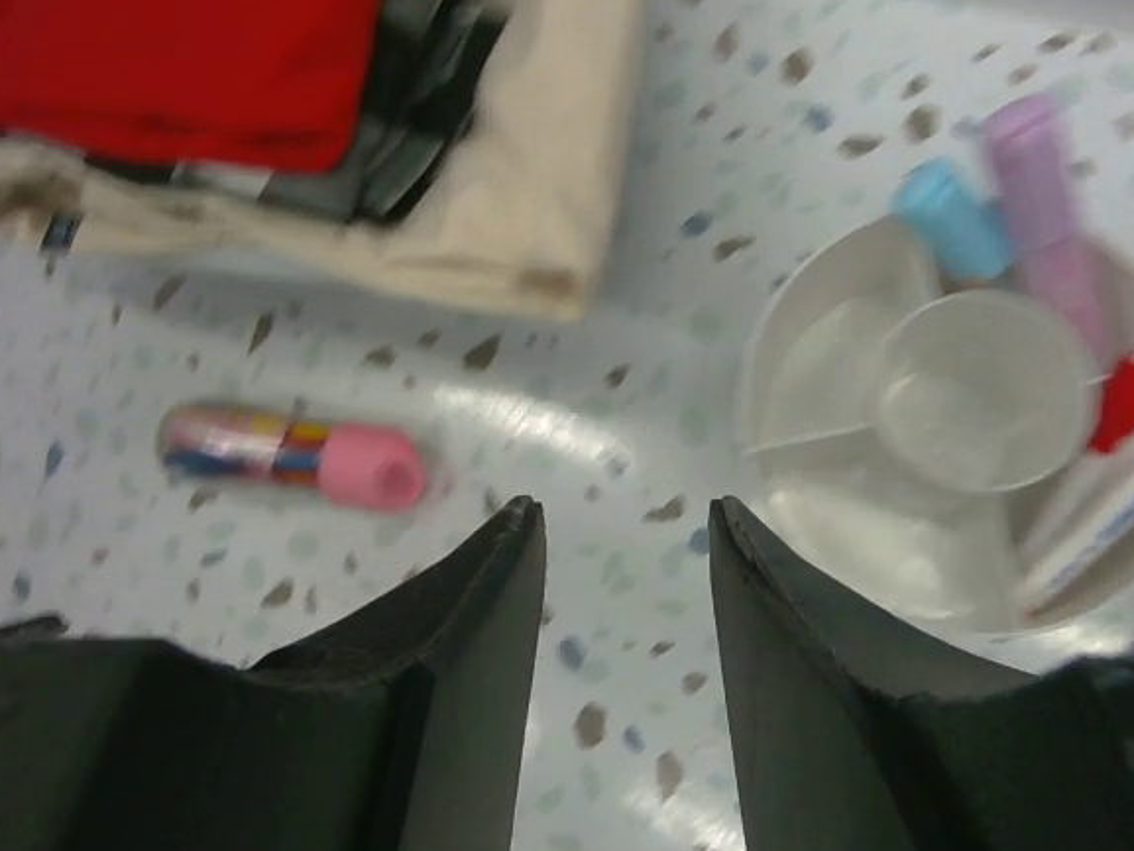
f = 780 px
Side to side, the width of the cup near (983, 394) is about 0.064 metres.
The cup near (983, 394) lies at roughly 0.254 metres from the camera.
